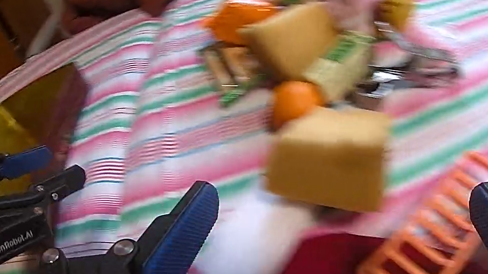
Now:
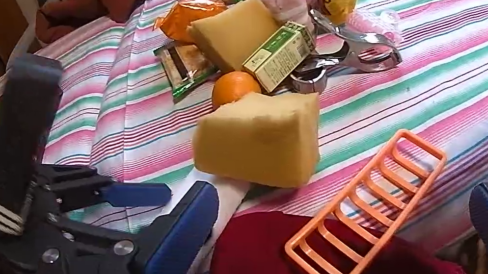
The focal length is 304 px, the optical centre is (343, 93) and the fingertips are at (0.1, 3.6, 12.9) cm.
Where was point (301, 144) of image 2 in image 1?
[381, 169]
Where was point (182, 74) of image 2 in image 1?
[230, 78]
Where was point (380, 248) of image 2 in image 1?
[455, 270]
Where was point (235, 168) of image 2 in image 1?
[311, 193]
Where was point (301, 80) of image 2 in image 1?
[362, 93]
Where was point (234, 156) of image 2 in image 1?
[312, 179]
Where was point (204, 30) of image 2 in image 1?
[263, 35]
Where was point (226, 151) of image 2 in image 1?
[303, 175]
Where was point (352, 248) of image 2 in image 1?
[423, 270]
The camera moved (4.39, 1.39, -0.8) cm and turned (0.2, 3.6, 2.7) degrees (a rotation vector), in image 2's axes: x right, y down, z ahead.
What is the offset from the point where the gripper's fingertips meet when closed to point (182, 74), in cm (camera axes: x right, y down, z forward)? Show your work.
Same point in image 1: (230, 78)
Lens distortion: too large to triangulate
Depth by eye ≈ 30.8 cm
Right of the camera ≈ -18.1 cm
Down from the camera ≈ -2.1 cm
Offset = (right, down, depth) - fingertips = (-18.1, -2.1, 30.8) - (0.1, 3.6, 12.9) = (-18.2, -5.7, 17.9) cm
If I closed now, would that point be between the fingertips? no
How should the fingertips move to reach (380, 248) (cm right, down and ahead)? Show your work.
Same point in image 1: (455, 270)
Lens distortion: too large to triangulate
Depth by eye ≈ 18.3 cm
Right of the camera ≈ 2.5 cm
Down from the camera ≈ 10.4 cm
Offset = (right, down, depth) - fingertips = (2.5, 10.4, 18.3) - (0.1, 3.6, 12.9) = (2.4, 6.8, 5.4) cm
If I closed now, would that point be between the fingertips? no
